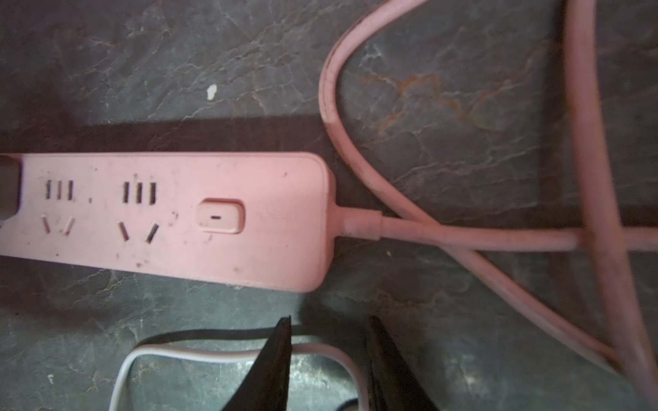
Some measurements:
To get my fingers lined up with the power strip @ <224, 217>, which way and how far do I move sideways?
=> left by 35 millimeters
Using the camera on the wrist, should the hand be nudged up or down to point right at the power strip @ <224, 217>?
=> up
